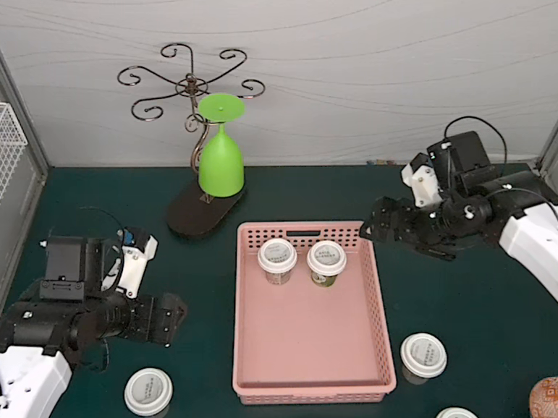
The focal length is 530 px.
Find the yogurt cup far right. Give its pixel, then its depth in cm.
(326, 258), 99.7 cm
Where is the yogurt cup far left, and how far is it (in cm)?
(278, 256), 99.2 cm
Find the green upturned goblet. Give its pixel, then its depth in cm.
(218, 179), 93.2 cm
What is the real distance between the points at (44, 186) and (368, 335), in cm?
79.2
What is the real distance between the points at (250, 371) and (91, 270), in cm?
39.7
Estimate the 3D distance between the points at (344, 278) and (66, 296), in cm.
57.5
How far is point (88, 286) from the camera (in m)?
0.591
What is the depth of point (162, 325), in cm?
70.5
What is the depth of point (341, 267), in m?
0.977
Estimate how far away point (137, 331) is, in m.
0.692
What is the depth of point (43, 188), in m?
1.216
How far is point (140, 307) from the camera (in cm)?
69.2
